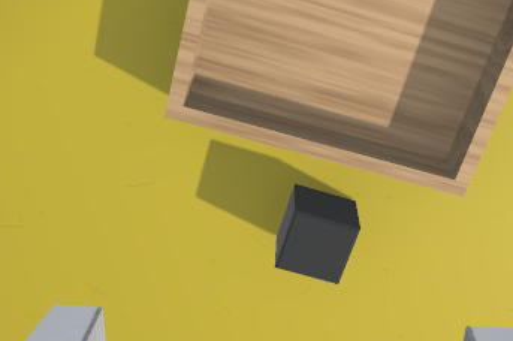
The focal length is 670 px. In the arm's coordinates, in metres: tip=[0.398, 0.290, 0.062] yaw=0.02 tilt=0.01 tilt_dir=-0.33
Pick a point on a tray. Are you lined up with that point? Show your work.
Tray: pixel (355, 24)
Spot straight below the gripper: (289, 142)
Gap right in the image ~ 0.023 m
Gap up in the image ~ 0.041 m
Image right, in the arm's axes = (cos(yaw), sin(yaw)) = (cos(0.02), sin(0.02)) = (1.000, 0.020)
Image up, in the arm's axes = (-sin(yaw), cos(yaw)) = (-0.020, 1.000)
Move = gap right * image right + gap up * image up = 0.023 * (1.000, 0.020) + 0.041 * (-0.020, 1.000) = (0.022, 0.041) m
New position = tip + move = (0.398, 0.290) + (0.022, 0.041) = (0.420, 0.331) m
Length of the move = sqrt(0.022**2 + 0.041**2) = 0.047 m
Lined up (within 0.02 m)? 0.047 >= 0.02, so no
